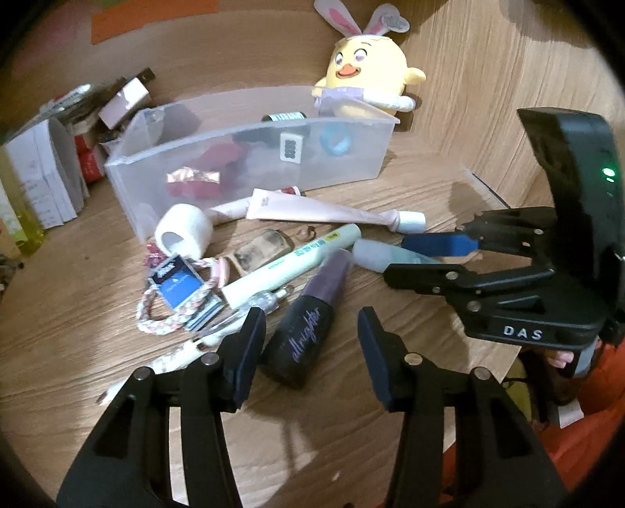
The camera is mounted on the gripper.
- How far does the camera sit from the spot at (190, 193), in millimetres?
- Depth: 167 mm.
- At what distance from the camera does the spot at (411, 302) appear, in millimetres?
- It's 154 mm away.
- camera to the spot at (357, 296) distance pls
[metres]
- Estimated at 0.155 m.
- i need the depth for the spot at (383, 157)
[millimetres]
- 237 mm.
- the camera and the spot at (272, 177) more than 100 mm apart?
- Yes.
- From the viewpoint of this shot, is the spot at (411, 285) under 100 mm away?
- No.
